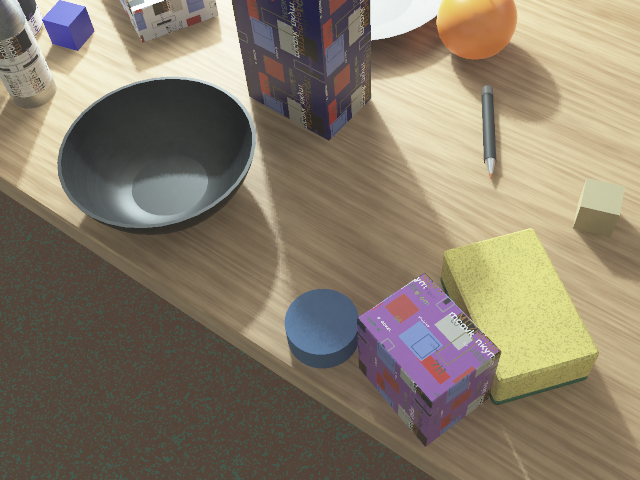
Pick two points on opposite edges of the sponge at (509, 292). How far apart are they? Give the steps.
Real span ≈ 11.6 cm
Opposite edges: (487, 240), (550, 389)
Span in the image = √((550 − 487)² + (389 − 240)²) = 162 px
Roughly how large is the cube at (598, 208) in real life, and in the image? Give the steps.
Real span ≈ 4.0 cm
Opposite edges: (593, 232), (604, 182)
Span in the image = √((604 − 593)² + (232 − 182)²) = 51 px
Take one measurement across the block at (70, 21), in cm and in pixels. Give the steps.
Real span ≈ 5.1 cm
Opposite edges: (52, 43), (84, 6)
Span in the image = √((84 − 52)² + (43 − 6)²) = 49 px
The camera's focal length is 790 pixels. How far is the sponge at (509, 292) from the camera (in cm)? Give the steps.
Distance from the camera = focal length × real span / span in the image = 790 × 11.6 / 162 = 56.6 cm
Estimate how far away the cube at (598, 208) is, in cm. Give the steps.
Distance from the camera = focal length × real span / span in the image = 790 × 4.0 / 51 = 62.0 cm
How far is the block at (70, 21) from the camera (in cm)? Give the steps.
Distance from the camera = focal length × real span / span in the image = 790 × 5.1 / 49 = 82.2 cm
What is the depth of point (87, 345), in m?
1.439
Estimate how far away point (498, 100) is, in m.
0.727
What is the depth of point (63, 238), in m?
1.580
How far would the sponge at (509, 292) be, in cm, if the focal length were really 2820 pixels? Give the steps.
Distance from the camera = focal length × real span / span in the image = 2820 × 11.6 / 162 = 201.9 cm
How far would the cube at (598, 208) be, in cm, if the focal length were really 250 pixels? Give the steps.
Distance from the camera = focal length × real span / span in the image = 250 × 4.0 / 51 = 19.6 cm
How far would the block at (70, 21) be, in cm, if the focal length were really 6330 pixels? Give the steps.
Distance from the camera = focal length × real span / span in the image = 6330 × 5.1 / 49 = 658.8 cm
